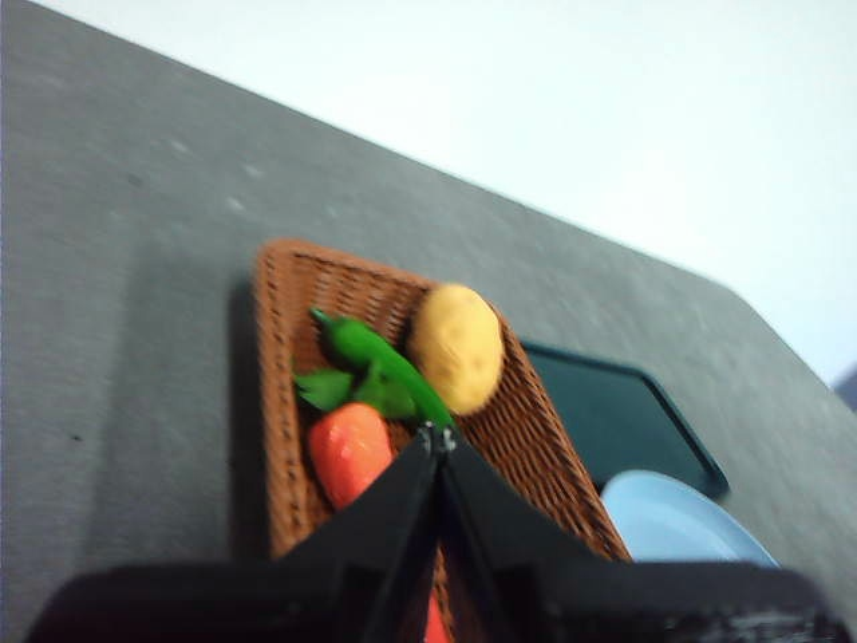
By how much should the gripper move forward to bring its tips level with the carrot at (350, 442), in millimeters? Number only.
163
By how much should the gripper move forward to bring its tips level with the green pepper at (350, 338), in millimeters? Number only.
254
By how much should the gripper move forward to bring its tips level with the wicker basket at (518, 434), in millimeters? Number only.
242
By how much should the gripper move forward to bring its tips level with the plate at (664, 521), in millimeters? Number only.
283
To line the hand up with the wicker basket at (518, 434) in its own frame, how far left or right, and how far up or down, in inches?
right: 2.0, down: 5.4
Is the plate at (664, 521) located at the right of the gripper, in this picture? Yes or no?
Yes.
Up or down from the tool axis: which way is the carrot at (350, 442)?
down
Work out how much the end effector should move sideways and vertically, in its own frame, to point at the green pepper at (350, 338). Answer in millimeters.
left: 57, down: 74
